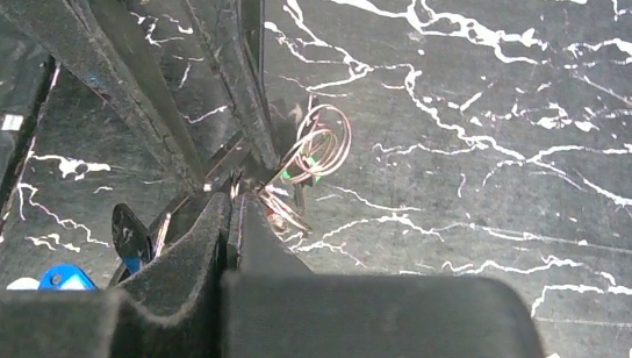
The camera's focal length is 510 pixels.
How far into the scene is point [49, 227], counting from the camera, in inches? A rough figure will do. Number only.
10
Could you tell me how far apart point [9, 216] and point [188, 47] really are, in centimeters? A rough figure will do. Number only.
13
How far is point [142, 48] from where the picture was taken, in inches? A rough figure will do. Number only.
6
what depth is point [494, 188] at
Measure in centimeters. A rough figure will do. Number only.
29
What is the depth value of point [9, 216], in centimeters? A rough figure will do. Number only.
24
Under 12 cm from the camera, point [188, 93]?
nope
